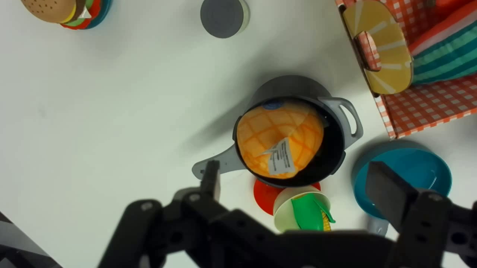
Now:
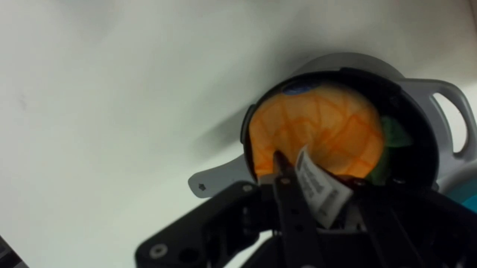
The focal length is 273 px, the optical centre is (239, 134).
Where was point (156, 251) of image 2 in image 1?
on the gripper
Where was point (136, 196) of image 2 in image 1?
[141, 181]
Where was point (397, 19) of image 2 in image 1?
[323, 53]
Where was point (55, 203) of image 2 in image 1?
[69, 192]
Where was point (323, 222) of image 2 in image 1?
on the gripper
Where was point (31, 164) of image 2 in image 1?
[47, 162]
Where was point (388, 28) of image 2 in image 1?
[317, 58]
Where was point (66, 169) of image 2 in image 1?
[80, 164]
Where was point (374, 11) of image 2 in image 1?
[308, 48]
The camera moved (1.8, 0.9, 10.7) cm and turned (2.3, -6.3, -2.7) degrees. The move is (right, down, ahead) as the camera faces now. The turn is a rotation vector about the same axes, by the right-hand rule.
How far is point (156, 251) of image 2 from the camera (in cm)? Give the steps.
Same point in image 1: it moves with the camera, so can't triangulate
Estimated depth ≈ 8.6 cm
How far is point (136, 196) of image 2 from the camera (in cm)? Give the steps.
Same point in image 1: (141, 181)
Lens distortion: small
Without the rotation = (141, 181) rotated by (-2.3, 6.3, 2.7) degrees = (171, 187)
Disparity in x = 171 − 136 = 35 px
Pixels from centre = 171 − 239 = -68 px
Depth = (focal length × move right − pixels from centre × move ahead) / disparity = (273 × 1.8 − (-68) × 10.7) / 35 = (491.4 − (-727.6)) / 35 = 1219 / 35 = 34.8 cm
